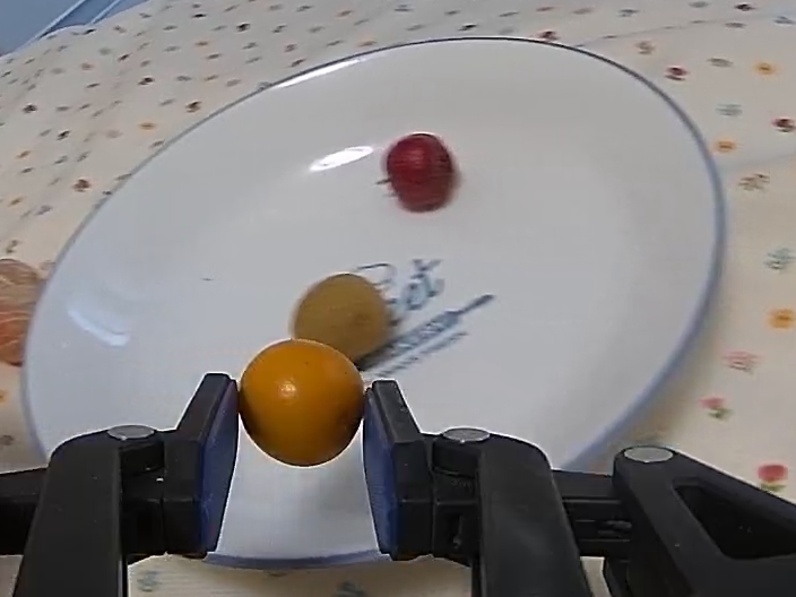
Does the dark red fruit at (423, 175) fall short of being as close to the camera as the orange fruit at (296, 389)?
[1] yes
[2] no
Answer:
[1] yes
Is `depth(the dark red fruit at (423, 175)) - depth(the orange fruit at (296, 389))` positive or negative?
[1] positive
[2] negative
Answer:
[1] positive
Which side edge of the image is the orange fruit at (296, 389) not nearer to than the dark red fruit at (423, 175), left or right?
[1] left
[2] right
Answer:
[2] right
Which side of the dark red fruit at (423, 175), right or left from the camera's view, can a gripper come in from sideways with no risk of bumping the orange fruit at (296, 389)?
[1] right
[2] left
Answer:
[1] right
